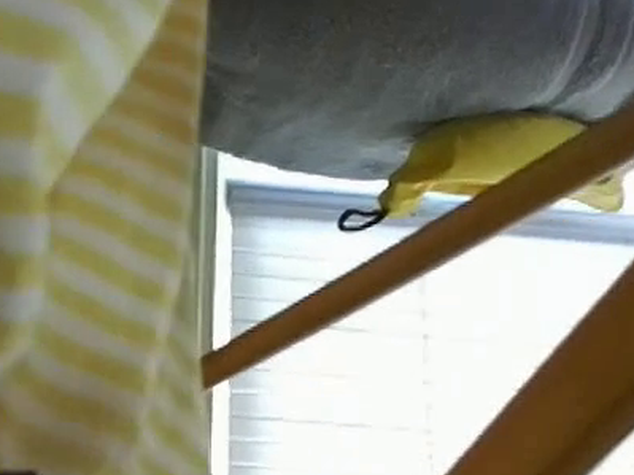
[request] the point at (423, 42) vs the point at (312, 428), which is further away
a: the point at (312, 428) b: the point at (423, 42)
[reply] a
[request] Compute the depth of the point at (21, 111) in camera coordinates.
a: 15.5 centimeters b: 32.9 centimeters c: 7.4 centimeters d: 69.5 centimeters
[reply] a
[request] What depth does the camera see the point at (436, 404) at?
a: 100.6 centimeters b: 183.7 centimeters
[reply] a
